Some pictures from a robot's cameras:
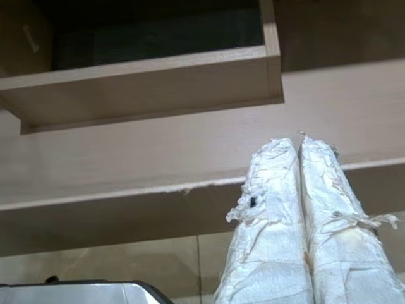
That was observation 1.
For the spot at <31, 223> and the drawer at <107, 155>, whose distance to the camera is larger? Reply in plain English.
As for the spot at <31, 223> and the drawer at <107, 155>, the farther away is the drawer at <107, 155>.

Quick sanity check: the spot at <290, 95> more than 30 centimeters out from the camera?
Yes.

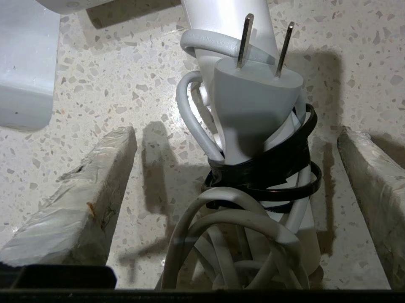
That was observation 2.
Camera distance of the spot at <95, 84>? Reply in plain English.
From the lens, the spot at <95, 84> is about 14.7 centimeters away.

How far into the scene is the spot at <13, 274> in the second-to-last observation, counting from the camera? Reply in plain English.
From where the picture was taken, the spot at <13, 274> in the second-to-last observation is about 89.8 centimeters away.

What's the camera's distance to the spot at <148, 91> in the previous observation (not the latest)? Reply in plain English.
The camera sees the spot at <148, 91> in the previous observation (not the latest) at a depth of 62.2 centimeters.

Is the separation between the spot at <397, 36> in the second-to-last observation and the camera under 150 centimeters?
Yes.

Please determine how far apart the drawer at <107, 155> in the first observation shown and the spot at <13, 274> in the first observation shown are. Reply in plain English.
Measured in 3D, the distance from the drawer at <107, 155> in the first observation shown to the spot at <13, 274> in the first observation shown is 41.9 centimeters.

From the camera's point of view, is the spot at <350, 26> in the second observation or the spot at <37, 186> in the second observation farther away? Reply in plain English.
When the spot at <37, 186> in the second observation and the spot at <350, 26> in the second observation are compared by camera distance, the farther is the spot at <37, 186> in the second observation.

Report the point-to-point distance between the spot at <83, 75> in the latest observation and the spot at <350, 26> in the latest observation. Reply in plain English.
The spot at <83, 75> in the latest observation and the spot at <350, 26> in the latest observation sit about 14.3 centimeters from each other.

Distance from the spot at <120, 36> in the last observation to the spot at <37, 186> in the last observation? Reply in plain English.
From the spot at <37, 186> in the last observation to the spot at <120, 36> in the last observation it is 9.6 centimeters.

